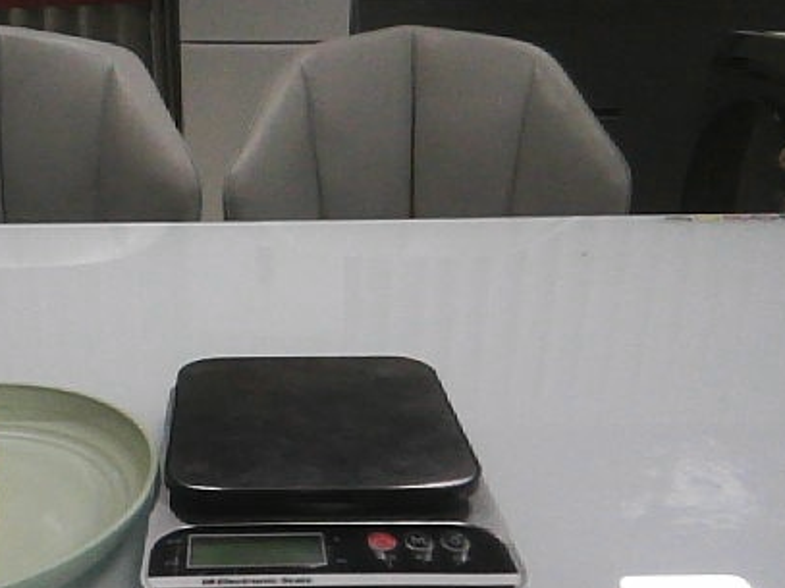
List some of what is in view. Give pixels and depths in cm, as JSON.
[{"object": "black electronic kitchen scale", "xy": [309, 490], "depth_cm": 39.7}]
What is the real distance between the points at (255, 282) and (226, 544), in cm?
43.1
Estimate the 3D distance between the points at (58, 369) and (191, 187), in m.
0.55
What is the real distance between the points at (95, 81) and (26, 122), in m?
0.10
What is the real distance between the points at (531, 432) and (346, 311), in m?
0.23
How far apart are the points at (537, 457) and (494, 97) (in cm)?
81.8
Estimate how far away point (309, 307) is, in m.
0.73
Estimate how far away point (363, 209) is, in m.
1.21
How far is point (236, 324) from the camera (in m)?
0.70
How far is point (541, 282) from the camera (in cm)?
77.9
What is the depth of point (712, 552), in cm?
41.8
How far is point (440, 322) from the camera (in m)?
0.69
